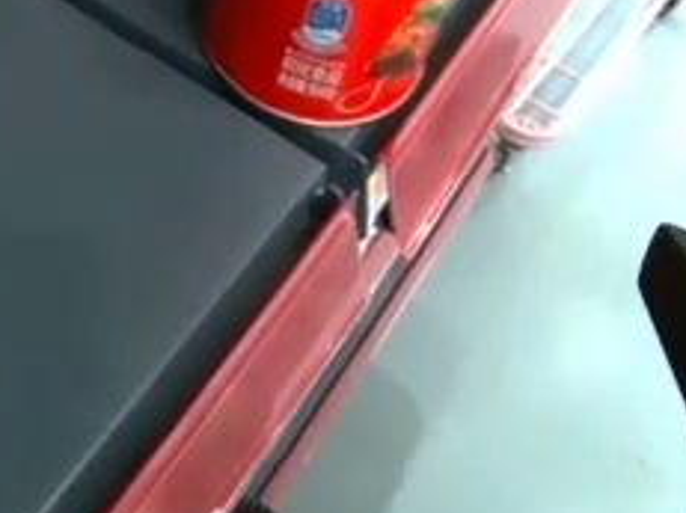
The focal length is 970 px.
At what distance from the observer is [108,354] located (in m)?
0.228

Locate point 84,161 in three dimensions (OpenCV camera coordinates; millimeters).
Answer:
(-69, -25, 257)

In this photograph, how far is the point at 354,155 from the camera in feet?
0.918

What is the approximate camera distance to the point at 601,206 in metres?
1.640

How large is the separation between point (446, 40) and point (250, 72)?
0.071 meters

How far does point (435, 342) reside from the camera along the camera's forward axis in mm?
1408

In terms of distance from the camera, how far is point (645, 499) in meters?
1.381

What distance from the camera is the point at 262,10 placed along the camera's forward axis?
0.260 m

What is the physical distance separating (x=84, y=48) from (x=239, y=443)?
0.398ft

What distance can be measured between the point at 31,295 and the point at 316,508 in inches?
40.57

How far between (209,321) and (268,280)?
0.023 meters

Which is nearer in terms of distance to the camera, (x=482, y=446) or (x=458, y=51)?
(x=458, y=51)

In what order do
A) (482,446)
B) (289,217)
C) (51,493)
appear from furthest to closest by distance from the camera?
(482,446), (289,217), (51,493)

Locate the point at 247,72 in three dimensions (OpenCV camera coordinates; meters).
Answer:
(-0.027, -0.051, 0.275)

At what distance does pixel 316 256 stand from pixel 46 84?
89mm

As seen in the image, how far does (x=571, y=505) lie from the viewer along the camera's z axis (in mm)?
1340

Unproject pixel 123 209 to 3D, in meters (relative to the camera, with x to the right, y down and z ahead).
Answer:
(-0.058, -0.012, 0.251)

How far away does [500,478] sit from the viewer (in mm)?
1324

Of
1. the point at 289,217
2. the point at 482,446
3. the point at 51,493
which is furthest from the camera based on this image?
the point at 482,446

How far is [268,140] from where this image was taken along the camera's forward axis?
0.275 metres

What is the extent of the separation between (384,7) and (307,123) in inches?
1.62

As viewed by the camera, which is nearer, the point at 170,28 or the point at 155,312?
the point at 155,312

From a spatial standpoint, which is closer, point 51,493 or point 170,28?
point 51,493
